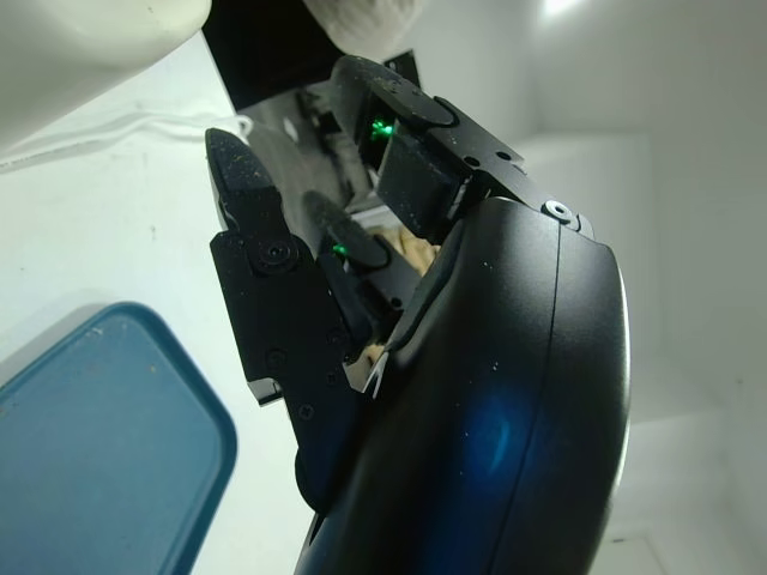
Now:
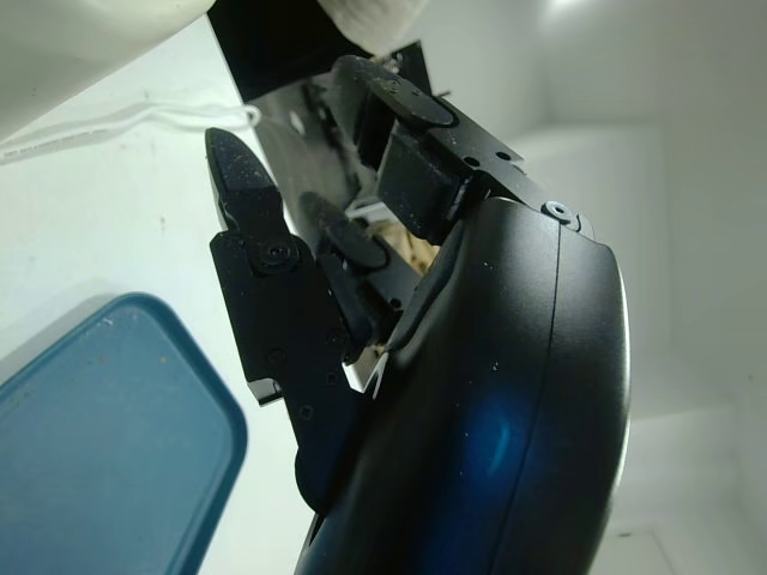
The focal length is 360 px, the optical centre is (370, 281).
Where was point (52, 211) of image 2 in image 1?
[43, 222]
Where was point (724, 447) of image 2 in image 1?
[717, 452]
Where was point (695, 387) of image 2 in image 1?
[688, 392]
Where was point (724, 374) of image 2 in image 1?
[716, 379]
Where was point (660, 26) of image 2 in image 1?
[651, 37]
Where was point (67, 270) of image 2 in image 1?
[57, 280]
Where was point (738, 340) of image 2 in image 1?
[730, 346]
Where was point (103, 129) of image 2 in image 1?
[95, 141]
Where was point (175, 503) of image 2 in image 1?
[163, 512]
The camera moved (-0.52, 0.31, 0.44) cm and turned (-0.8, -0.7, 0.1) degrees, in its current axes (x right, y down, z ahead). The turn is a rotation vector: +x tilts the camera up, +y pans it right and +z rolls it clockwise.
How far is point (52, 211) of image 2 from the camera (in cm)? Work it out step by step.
Match in image 1: (43, 222)
Lens distortion: small
Without the rotation = (43, 222) rotated by (0.8, 0.7, -0.1) degrees = (50, 218)
Disparity in y = 218 - 211 = 7 px, too small to triangulate
Depth ~ 20.6 cm
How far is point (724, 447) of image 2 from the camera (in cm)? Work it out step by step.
Match in image 1: (717, 452)
Lens distortion: too large to triangulate
Depth ~ 280.1 cm
